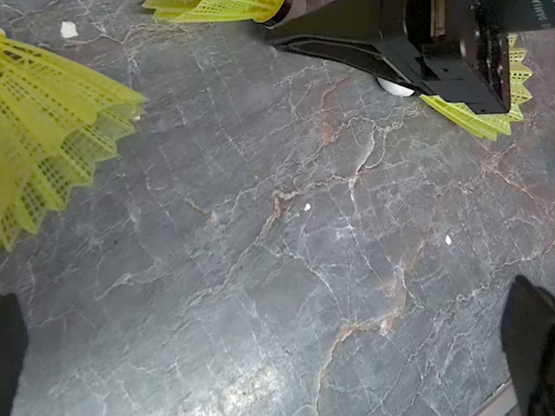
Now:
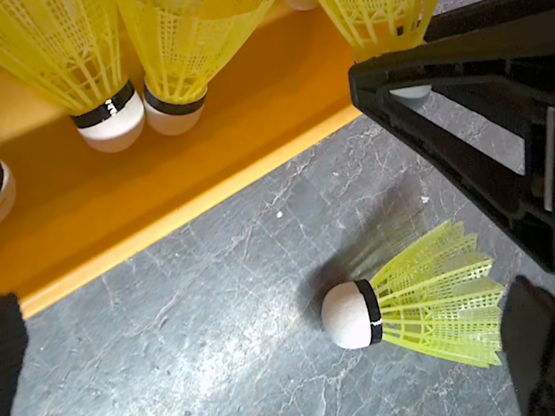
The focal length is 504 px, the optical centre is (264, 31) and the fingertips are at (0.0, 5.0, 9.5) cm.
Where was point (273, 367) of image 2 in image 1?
[337, 93]
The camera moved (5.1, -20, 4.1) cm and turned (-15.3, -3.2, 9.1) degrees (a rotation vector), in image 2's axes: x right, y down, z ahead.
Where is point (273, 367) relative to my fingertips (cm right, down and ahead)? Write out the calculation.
In image 1: (337, 93)
Lens distortion: small
Corrected for the turn = (337, 93) rotated by (15.3, 3.2, -9.1) degrees = (365, -57)
Parallax in y = -57 − 367 = -424 px
Pixels from centre = -57 − 31 = -88 px
Depth = (focal length × move down − pixels from centre × move ahead) ÷ parallax = (504 × (-20) − (-88) × 4.1) ÷ (-424) = (-10080 − (-360.8)) ÷ (-424) = -9719.2 ÷ (-424) = 22.9 cm
Right of the camera ≈ 0.4 cm
Down from the camera ≈ 14.3 cm
From the fingertips = (right, down, depth) − fingertips = (0.4, 14.3, 22.9) − (0.0, 5.0, 9.5) = (0.4, 9.3, 13.4) cm
Is that point where the fingertips would close? no
